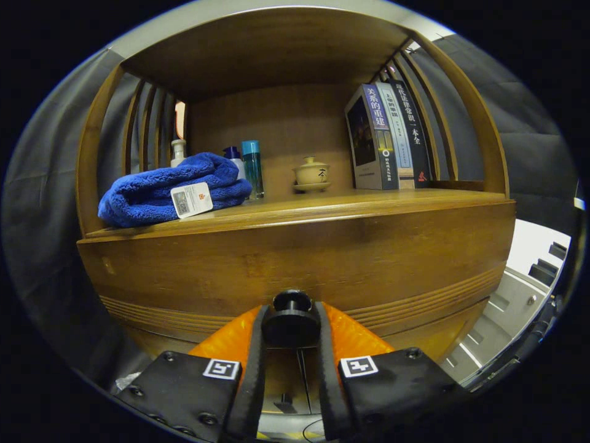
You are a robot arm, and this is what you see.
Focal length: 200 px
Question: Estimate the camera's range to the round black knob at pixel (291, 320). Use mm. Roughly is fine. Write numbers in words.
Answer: one hundred eleven millimetres

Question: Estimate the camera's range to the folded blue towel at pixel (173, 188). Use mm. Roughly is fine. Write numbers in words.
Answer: one hundred seventy-three millimetres

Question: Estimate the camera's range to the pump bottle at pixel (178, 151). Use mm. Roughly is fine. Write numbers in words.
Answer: four hundred one millimetres

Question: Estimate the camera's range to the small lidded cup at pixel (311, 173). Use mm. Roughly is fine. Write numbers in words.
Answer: four hundred thirty-six millimetres

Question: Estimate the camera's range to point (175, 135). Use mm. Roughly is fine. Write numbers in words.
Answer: four hundred twenty-three millimetres

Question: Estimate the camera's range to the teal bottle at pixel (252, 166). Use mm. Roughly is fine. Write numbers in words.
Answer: four hundred forty-one millimetres

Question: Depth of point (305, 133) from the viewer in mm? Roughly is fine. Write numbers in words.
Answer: five hundred eleven millimetres

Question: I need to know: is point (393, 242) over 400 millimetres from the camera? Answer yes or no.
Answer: no

